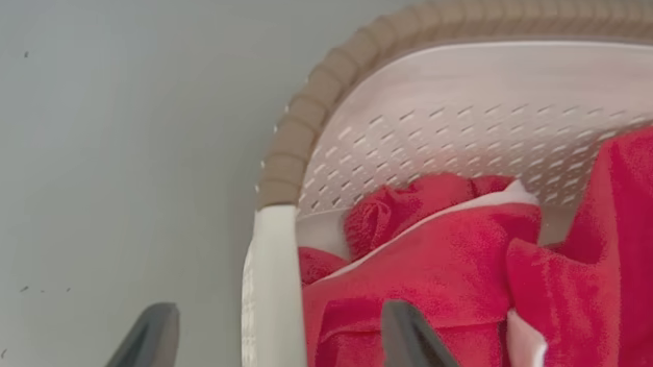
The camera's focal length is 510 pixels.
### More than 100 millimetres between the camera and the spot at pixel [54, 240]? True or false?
true

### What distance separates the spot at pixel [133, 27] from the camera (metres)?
0.252 metres

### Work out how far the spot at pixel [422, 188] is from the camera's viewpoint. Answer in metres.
0.214 metres

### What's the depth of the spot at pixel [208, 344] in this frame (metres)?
0.225 metres

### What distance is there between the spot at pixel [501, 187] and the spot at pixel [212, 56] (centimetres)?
15.3 centimetres

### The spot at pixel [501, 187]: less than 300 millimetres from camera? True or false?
true

